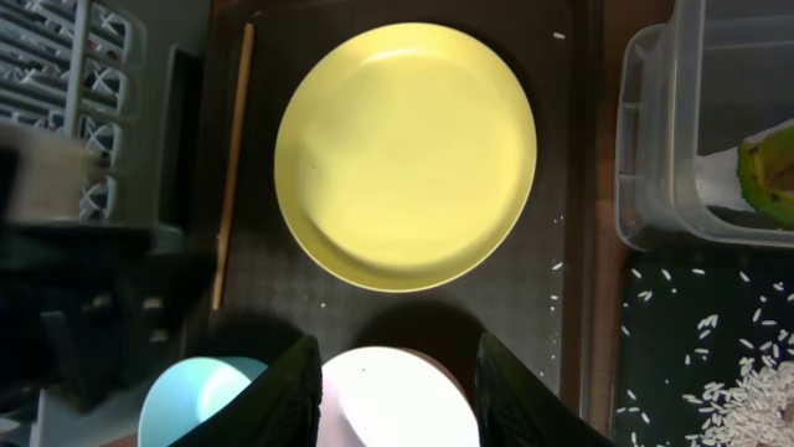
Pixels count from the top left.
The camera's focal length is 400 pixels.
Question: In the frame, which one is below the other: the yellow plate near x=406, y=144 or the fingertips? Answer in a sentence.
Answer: In the frame, the fingertips are below the yellow plate near x=406, y=144.

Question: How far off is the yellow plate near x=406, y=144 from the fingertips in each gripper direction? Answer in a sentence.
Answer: That's 0.3 inches right, 0.0 inches up and 8.5 inches forward.

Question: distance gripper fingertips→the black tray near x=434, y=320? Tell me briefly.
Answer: Estimated at 7.4 inches.

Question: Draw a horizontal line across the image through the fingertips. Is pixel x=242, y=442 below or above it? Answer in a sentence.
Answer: In the image, pixel x=242, y=442 is below the fingertips.

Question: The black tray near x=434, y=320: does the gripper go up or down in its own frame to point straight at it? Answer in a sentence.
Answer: In the gripper's own frame, pointing straight at the black tray near x=434, y=320 requires the gripper to move down.

